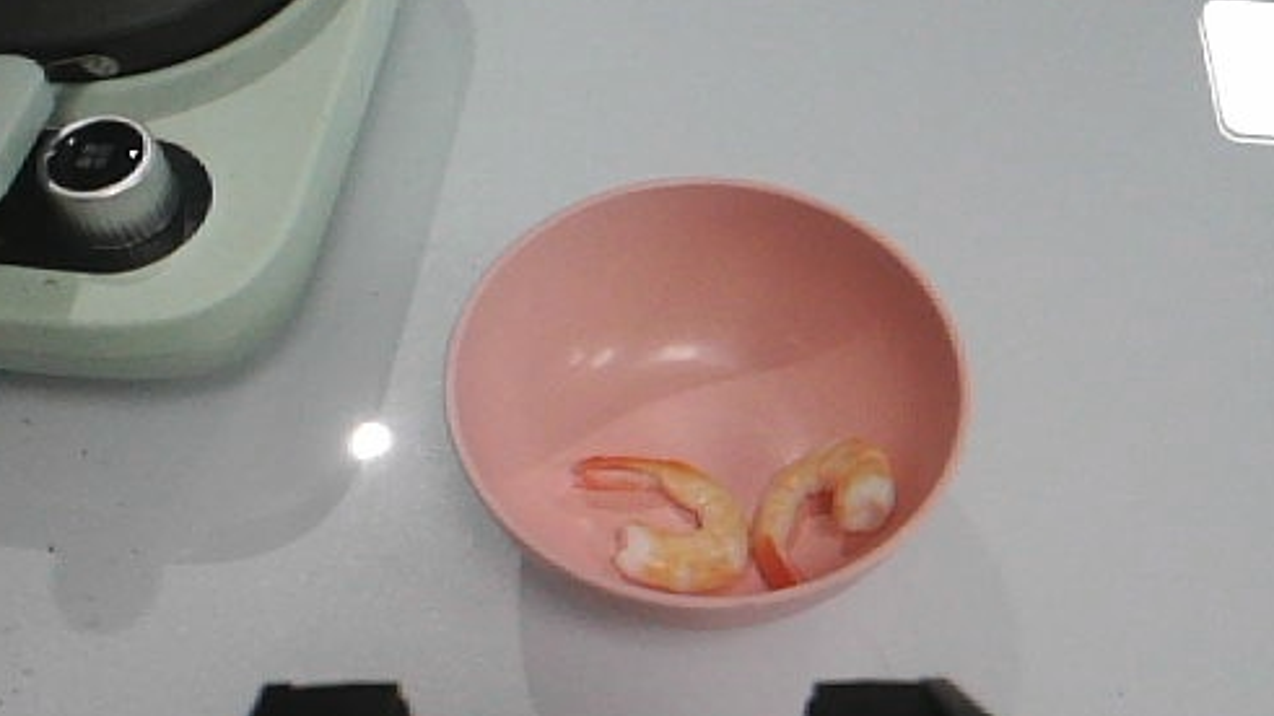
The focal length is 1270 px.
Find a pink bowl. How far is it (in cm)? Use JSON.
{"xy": [717, 322], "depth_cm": 37.9}
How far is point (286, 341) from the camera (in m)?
0.406
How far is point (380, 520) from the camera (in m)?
0.370
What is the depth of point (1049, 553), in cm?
35.7
